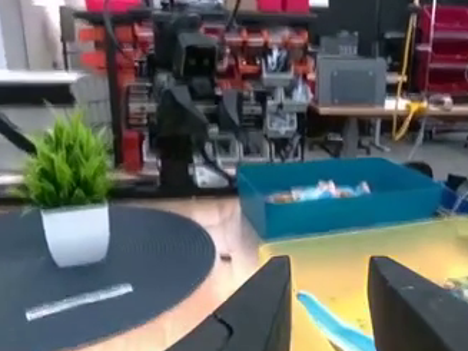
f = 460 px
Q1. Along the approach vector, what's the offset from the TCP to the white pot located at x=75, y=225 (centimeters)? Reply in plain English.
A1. Measured along the approach axis, the fingertips are short of the white pot located at x=75, y=225 by 34 cm.

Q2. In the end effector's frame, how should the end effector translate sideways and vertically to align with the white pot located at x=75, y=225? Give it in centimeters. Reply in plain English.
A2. In the end effector's frame, pointing the fingers straight at the white pot located at x=75, y=225 calls for a shift of 23 cm left and 14 cm down.

